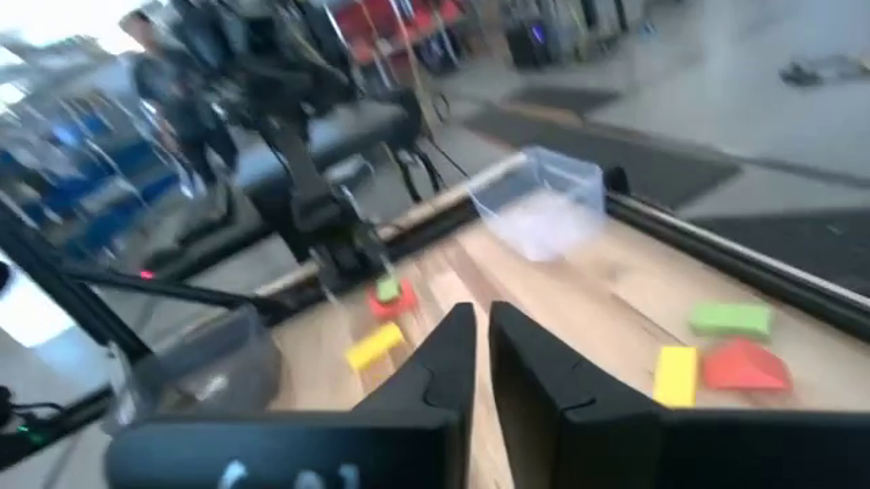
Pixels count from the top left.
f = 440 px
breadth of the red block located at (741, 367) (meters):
0.04
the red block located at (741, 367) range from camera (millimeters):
350
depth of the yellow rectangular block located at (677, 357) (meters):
0.38
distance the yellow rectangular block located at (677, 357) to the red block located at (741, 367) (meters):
0.05
